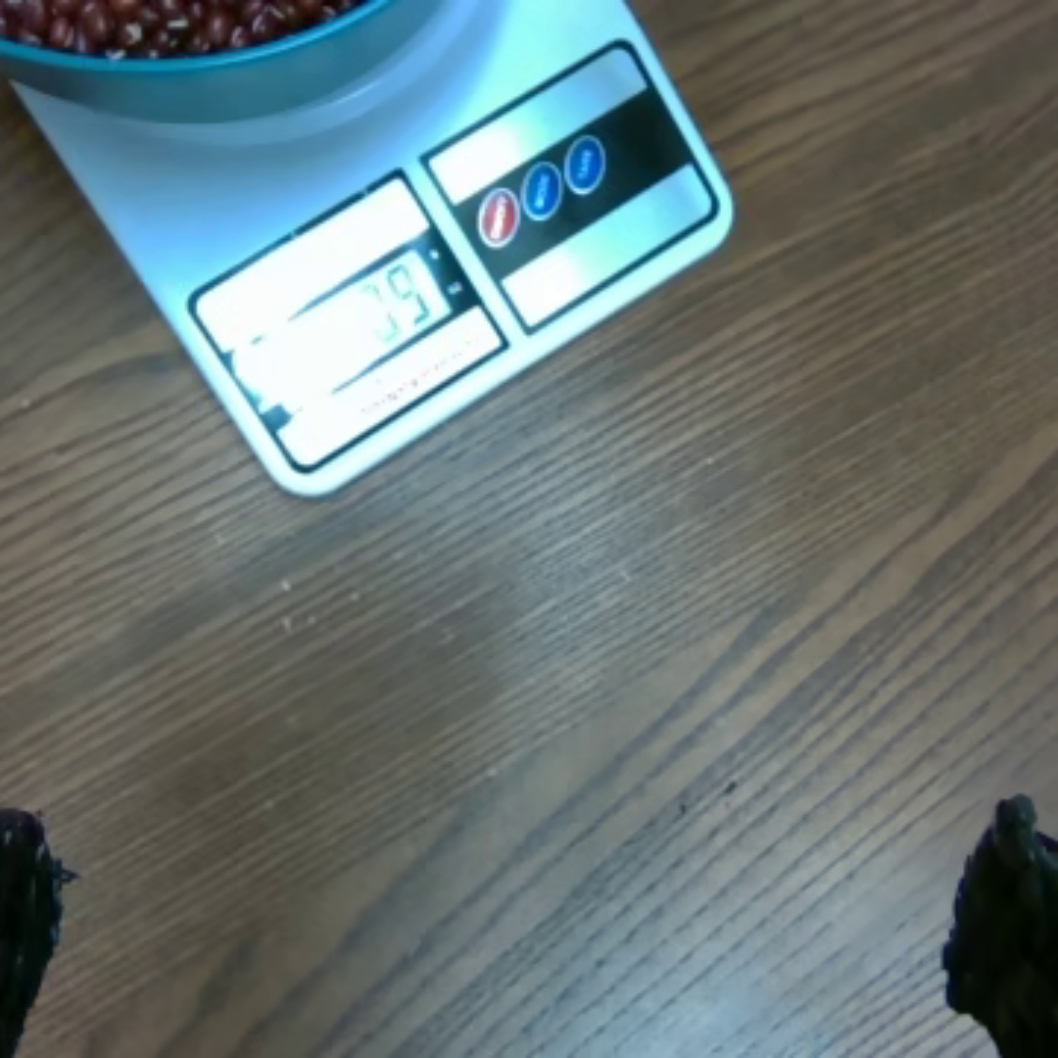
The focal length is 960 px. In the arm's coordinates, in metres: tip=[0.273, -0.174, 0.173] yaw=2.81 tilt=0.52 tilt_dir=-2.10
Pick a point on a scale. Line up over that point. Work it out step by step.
Scale: at (380, 239)
Spot straight below the gripper: (447, 677)
Error right in the picture ≈ -0.020 m
Error up in the picture ≈ 0.120 m
Picture right, in the arm's axes = (cos(yaw), sin(yaw)) = (cos(2.81), sin(2.81)) = (-0.946, 0.326)
Picture up, in the arm's axes = (-sin(yaw), cos(yaw)) = (-0.326, -0.946)
Move = error right × picture right + error up × picture up = -0.020 × (-0.946, 0.326) + 0.120 × (-0.326, -0.946) = (-0.020, -0.120) m
New position = tip + move = (0.273, -0.174) + (-0.020, -0.120) = (0.253, -0.294) m
Length of the move = √((-0.020)² + (-0.120)²) = 0.122 m
Lined up already (within 0.02 m)? 0.122 ≥ 0.02, so no
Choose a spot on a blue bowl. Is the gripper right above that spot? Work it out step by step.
Blue bowl: at (236, 86)
Spot straight below the gripper: (447, 677)
Error right in the picture ≈ -0.048 m
Error up in the picture ≈ 0.130 m
Picture right, in the arm's axes = (cos(yaw), sin(yaw)) = (cos(2.81), sin(2.81)) = (-0.946, 0.326)
Picture up, in the arm's axes = (-sin(yaw), cos(yaw)) = (-0.326, -0.946)
Move = error right × picture right + error up × picture up = -0.048 × (-0.946, 0.326) + 0.130 × (-0.326, -0.946) = (0.003, -0.139) m
New position = tip + move = (0.273, -0.174) + (0.003, -0.139) = (0.276, -0.313) m
Length of the move = √(0.003² + (-0.139)²) = 0.139 m
Lined up (within 0.02 m)? 0.139 ≥ 0.02, so no
